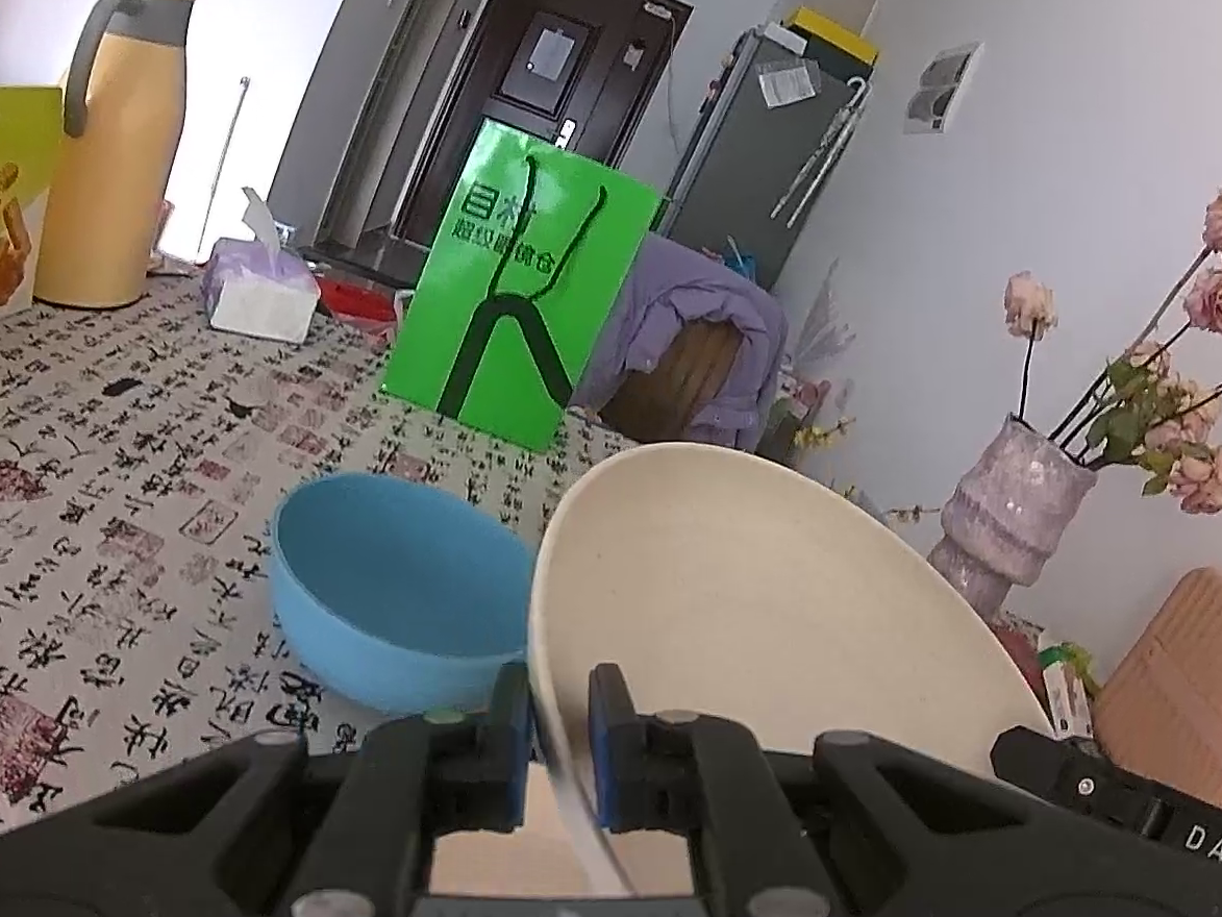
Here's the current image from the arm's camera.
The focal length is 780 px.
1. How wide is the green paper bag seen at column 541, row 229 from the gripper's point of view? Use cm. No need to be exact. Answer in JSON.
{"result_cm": 17}
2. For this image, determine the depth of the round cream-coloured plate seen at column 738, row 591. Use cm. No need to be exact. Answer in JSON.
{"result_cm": 23}
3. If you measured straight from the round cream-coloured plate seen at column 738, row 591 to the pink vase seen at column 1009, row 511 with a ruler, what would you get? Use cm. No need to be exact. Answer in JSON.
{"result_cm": 66}
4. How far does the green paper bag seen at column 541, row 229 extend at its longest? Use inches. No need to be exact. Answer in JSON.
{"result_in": 11}
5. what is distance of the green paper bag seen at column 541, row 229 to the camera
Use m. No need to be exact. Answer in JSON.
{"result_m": 0.68}
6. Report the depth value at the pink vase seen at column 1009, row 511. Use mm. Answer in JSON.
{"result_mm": 737}
